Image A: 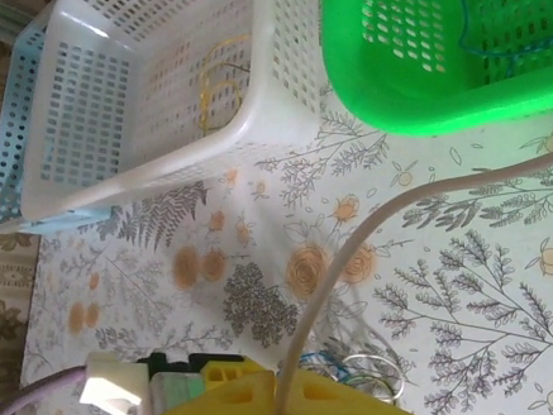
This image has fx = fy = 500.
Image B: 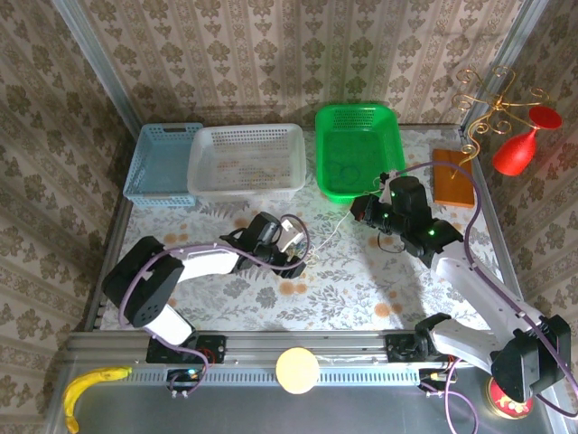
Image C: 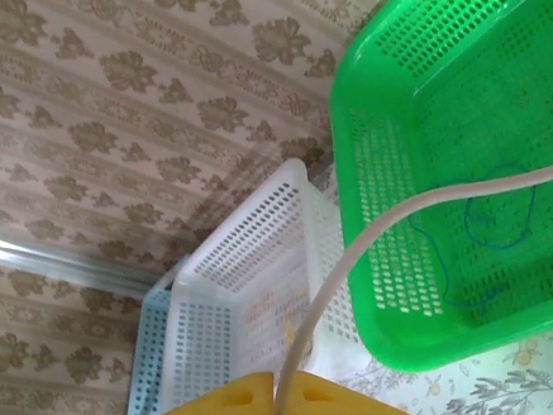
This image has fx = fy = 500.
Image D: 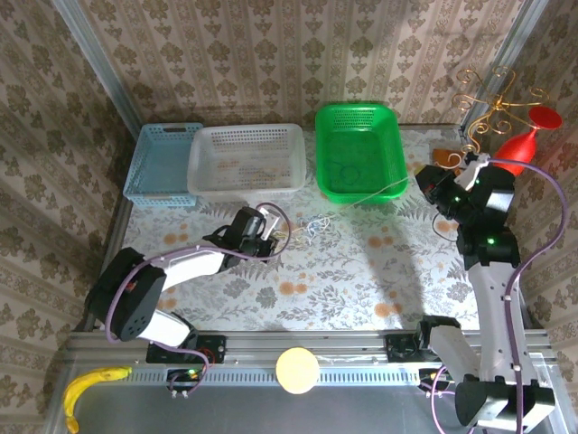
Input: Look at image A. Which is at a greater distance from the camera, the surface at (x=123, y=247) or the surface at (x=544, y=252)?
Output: surface at (x=123, y=247)
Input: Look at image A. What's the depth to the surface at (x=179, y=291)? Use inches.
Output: 18.1
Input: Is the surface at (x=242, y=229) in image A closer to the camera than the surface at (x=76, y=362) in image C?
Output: yep
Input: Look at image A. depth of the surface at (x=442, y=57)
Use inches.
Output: 11.6
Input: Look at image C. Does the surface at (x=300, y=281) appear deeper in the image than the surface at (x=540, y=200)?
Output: yep
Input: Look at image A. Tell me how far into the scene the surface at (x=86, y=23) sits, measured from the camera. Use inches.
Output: 21.9
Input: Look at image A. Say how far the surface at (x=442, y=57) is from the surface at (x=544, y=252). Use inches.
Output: 5.0
